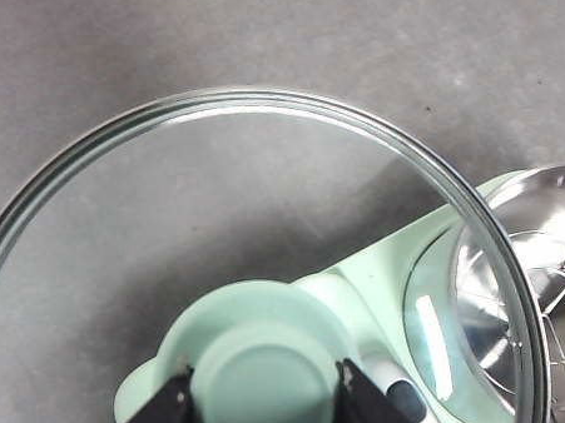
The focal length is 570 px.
how far behind the spot at pixel (303, 376), depth-wise, is the spot at pixel (228, 229)?

0.342 meters.

What's the distance to the spot at pixel (287, 343) from the camera position?

0.109 meters.

The spot at pixel (432, 258) — depth?

0.364 meters.

If you measured straight from the spot at pixel (54, 184) to the spot at pixel (287, 343) with a ruler, what would you get?

0.077 meters.

Compare the spot at pixel (395, 224) with the spot at pixel (54, 184): which one is closer to the camera?

The spot at pixel (54, 184).

Tell me the distance from the camera to the spot at pixel (442, 38).

0.522 meters.

